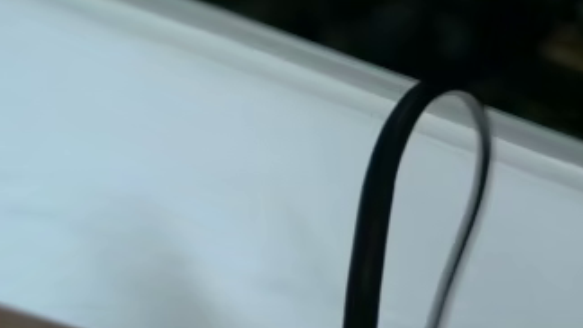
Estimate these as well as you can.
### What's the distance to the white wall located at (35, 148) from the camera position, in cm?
55.6

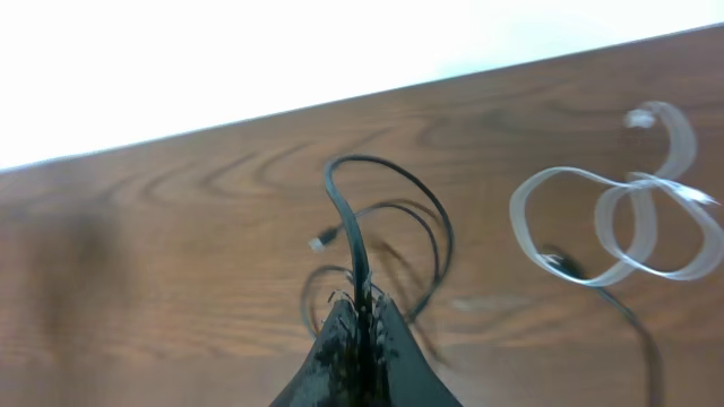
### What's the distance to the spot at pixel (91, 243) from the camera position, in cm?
58.3

